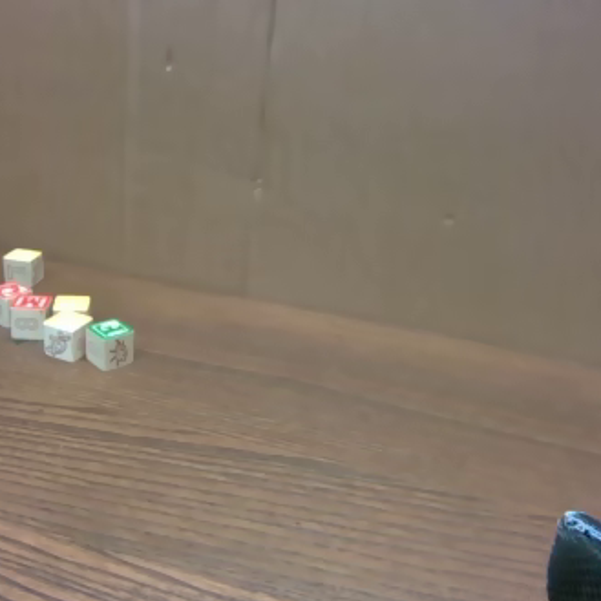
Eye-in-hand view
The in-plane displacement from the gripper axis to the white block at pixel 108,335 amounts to 12.4 centimetres left and 13.3 centimetres down.
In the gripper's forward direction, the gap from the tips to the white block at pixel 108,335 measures 35.8 centimetres.
